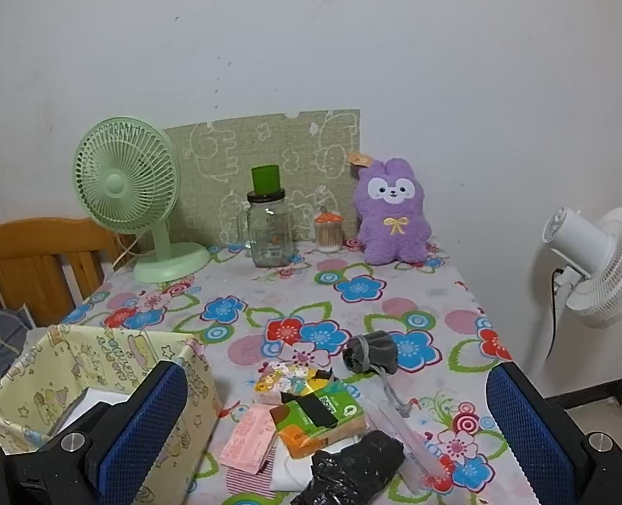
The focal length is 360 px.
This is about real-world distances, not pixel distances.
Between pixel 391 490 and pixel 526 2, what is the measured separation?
0.93 metres

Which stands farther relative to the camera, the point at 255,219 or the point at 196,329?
the point at 255,219

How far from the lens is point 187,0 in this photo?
61.7 cm

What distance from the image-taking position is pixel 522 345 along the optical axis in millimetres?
881

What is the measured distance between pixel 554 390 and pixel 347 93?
3.733 ft

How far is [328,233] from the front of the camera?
0.71 m

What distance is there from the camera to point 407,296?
53.8 cm

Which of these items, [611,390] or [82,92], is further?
[611,390]

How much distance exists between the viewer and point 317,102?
0.70 metres

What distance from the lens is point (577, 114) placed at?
641mm

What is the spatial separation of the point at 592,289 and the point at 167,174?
0.86m

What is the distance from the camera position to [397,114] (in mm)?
694

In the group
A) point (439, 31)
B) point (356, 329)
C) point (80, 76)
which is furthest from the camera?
point (80, 76)

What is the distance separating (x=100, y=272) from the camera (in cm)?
86.8

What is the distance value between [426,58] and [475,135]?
198mm

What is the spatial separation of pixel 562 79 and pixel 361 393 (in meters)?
0.82

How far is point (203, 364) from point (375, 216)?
0.44 meters

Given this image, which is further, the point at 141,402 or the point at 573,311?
the point at 573,311

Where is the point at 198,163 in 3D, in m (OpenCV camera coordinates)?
(-0.253, -0.199, 0.761)

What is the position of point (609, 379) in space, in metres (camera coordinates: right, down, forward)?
(1.125, 0.481, 0.945)

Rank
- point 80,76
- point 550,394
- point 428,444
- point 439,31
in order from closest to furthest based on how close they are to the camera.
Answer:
point 428,444, point 439,31, point 80,76, point 550,394

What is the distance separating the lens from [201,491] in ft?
0.82

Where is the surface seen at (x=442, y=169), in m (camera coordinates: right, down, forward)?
(0.283, -0.183, 0.729)
